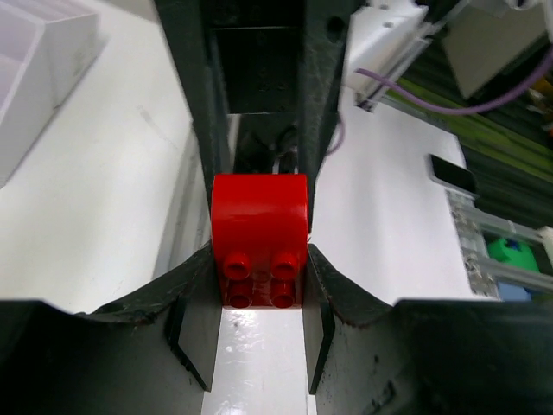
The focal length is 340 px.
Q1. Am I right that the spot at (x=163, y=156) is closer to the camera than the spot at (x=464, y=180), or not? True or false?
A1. true

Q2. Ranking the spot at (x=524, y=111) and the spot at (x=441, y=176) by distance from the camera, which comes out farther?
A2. spot at (x=524, y=111)

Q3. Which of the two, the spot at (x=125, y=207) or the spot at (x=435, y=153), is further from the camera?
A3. spot at (x=435, y=153)

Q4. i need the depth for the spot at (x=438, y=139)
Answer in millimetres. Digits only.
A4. 865

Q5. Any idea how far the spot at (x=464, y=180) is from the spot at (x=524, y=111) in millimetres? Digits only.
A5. 3890

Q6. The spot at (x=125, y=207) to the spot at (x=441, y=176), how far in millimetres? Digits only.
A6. 668

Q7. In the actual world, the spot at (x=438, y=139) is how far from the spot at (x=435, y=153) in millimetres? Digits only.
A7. 62

